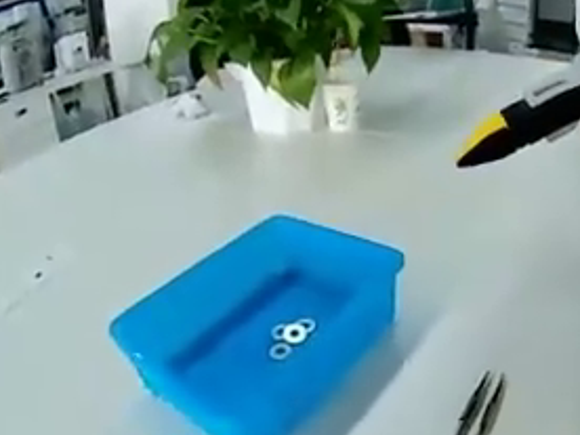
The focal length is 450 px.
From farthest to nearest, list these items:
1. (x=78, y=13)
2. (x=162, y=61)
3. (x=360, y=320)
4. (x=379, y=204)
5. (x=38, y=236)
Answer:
(x=78, y=13), (x=162, y=61), (x=38, y=236), (x=379, y=204), (x=360, y=320)

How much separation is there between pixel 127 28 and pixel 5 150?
159.9 centimetres

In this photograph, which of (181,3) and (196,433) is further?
(181,3)

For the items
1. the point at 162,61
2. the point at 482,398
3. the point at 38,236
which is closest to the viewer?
the point at 482,398

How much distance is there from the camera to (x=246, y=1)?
0.589 m

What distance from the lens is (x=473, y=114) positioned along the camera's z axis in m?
0.751

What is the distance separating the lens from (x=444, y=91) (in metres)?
0.928

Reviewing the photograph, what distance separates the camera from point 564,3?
172.93 inches

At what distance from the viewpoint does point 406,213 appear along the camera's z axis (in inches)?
17.48

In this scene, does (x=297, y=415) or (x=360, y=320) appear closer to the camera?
(x=297, y=415)

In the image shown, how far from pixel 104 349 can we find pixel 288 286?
160 mm

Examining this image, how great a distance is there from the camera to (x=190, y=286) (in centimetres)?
30.4

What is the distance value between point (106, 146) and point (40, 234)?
37.2cm

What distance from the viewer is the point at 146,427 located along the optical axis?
0.247 metres

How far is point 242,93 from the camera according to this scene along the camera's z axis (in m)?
1.103

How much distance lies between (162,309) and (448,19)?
1.731 m

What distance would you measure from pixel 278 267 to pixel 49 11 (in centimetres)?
469.8

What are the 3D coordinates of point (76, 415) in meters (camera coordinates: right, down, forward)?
(-0.154, 0.129, 0.260)

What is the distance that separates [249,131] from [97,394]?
57.1 centimetres

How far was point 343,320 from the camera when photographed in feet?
0.826

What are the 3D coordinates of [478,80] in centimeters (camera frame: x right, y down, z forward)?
(47.1, -36.5, 103.5)

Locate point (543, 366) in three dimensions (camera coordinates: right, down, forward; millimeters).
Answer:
(161, 96, 240)

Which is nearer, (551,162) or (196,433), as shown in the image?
(196,433)
